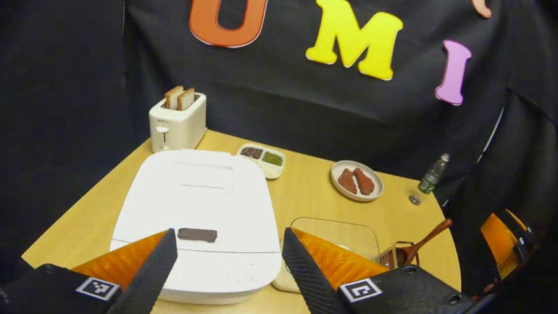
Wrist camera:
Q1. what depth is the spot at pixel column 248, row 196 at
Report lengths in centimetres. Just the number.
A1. 34.5

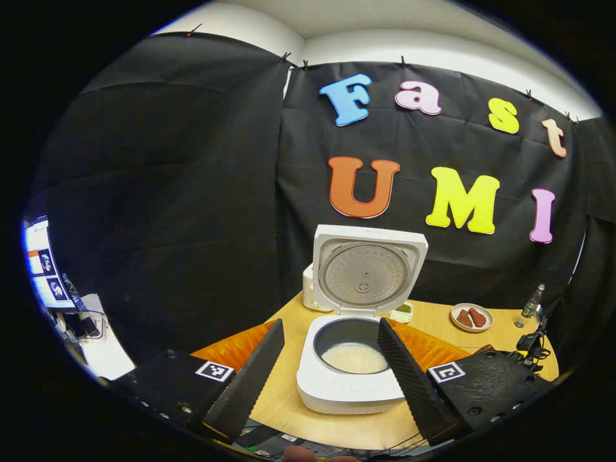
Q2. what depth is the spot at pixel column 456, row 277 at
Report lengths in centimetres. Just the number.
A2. 71.7

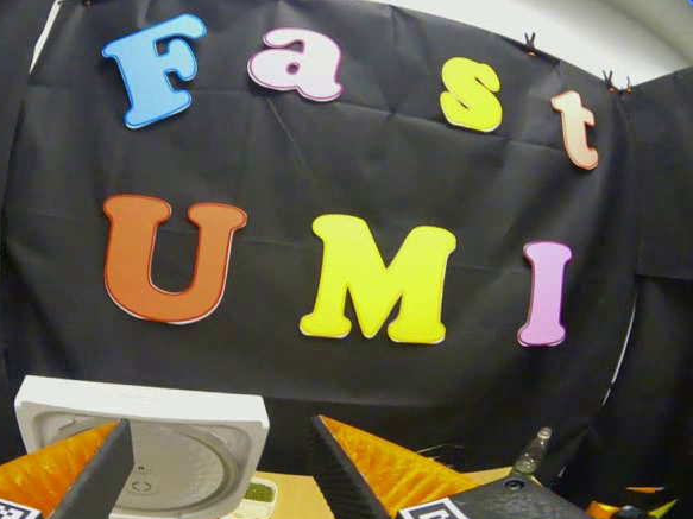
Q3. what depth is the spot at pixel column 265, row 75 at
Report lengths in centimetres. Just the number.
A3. 75.1

